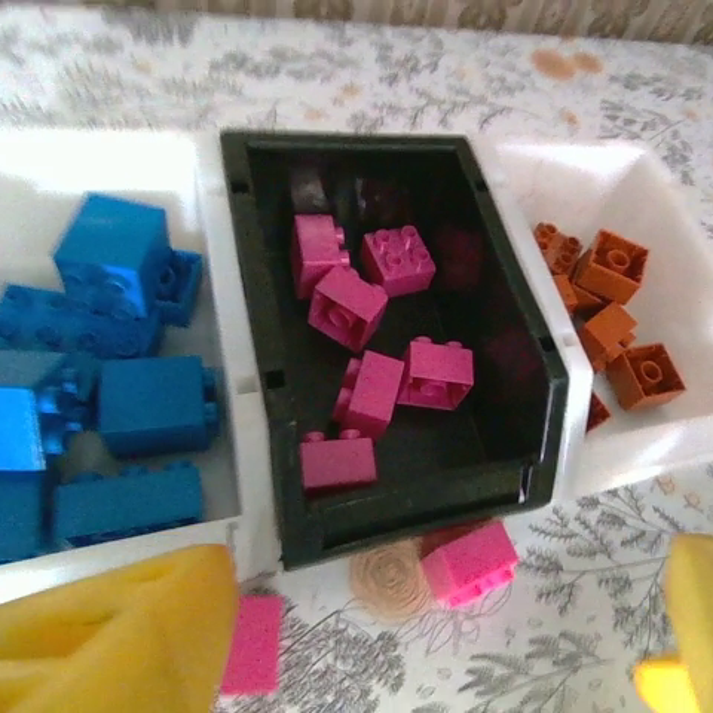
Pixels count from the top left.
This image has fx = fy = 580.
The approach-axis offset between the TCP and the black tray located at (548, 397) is 138 mm.
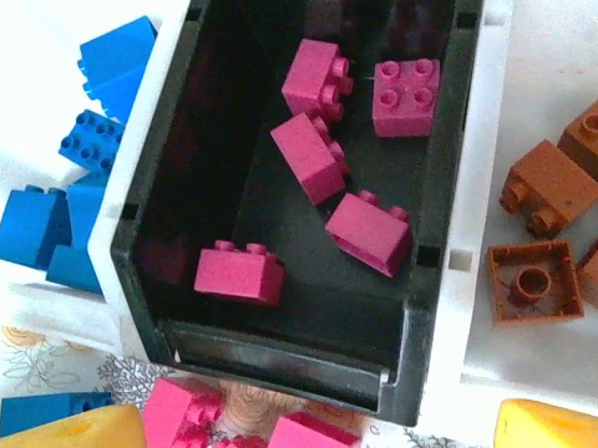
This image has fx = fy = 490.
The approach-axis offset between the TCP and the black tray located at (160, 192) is 116 mm.
